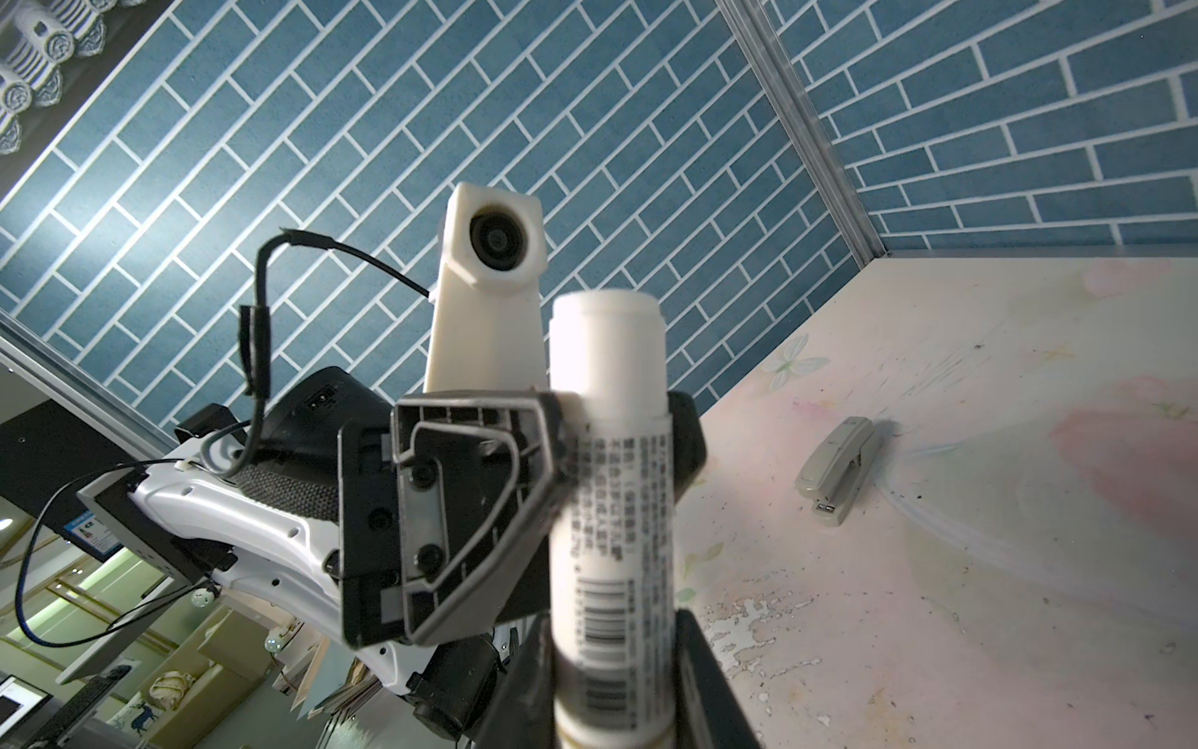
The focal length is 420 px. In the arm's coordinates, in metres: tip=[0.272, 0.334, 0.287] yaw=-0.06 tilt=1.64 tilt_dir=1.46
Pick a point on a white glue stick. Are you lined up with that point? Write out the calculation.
White glue stick: pixel (609, 485)
Going straight down, the gripper lands at: (604, 633)
Gap right in the image ≈ 0.024 m
Gap up in the image ≈ -0.004 m
Image right, in the arm's axes = (cos(yaw), sin(yaw)) = (cos(-0.06), sin(-0.06)) = (0.998, -0.060)
Image up, in the arm's axes = (-sin(yaw), cos(yaw)) = (0.060, 0.998)
Move = gap right × image right + gap up × image up = 0.024 × (0.998, -0.060) + (-0.004) × (0.060, 0.998) = (0.024, -0.005) m
New position = tip + move = (0.272, 0.334) + (0.024, -0.005) = (0.296, 0.329) m
Length of the move = √(0.024² + (-0.005)²) = 0.025 m
Lined up (within 0.02 m)? 0.025 ≥ 0.02, so no
